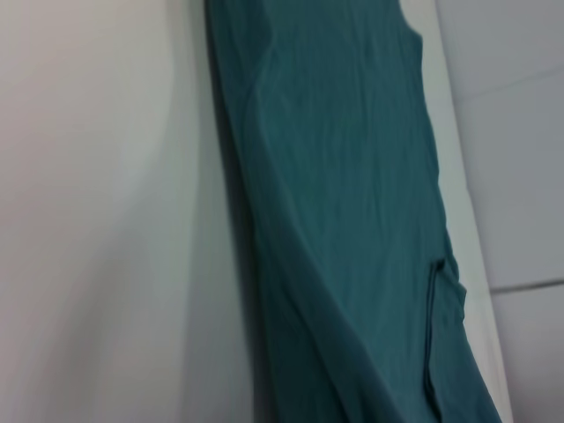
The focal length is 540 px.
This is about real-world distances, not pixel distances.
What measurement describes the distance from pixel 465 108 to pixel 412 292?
646 mm

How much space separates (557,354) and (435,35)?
1.990 feet

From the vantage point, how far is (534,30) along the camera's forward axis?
992 millimetres

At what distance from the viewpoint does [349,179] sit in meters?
0.418

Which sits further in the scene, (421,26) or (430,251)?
(421,26)

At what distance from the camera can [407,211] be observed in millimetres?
545

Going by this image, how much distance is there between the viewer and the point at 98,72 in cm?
21.2

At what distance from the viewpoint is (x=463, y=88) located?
3.426 feet

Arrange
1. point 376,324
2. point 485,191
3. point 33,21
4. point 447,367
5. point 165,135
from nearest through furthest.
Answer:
point 33,21
point 165,135
point 376,324
point 447,367
point 485,191

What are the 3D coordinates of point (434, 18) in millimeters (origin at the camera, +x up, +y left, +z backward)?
(383, -307, -1056)

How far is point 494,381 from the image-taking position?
76.2 cm

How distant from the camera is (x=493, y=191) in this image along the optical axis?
3.138 ft

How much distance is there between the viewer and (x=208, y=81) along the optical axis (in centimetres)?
27.7

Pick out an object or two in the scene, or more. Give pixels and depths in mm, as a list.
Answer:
- shirt [352,221]: 403 mm
- folded sleeve [445,308]: 579 mm

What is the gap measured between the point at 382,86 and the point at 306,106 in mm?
227

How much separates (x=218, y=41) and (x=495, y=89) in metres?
0.851

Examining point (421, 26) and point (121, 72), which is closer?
point (121, 72)

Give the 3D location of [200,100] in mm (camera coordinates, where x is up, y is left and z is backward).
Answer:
(57, 38, -268)
